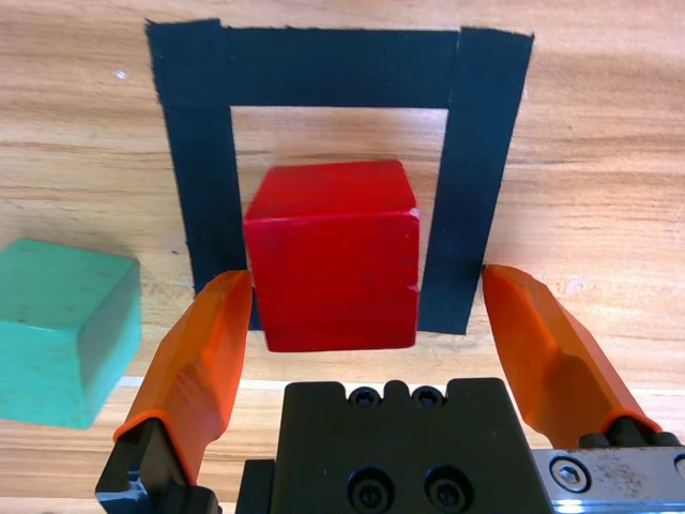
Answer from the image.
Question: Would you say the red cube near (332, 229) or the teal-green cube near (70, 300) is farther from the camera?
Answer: Farther: the teal-green cube

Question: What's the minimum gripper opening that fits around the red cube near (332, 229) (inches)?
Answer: I'd say 1.5 inches.

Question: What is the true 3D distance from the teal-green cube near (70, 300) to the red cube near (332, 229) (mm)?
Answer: Approximately 84 millimeters.

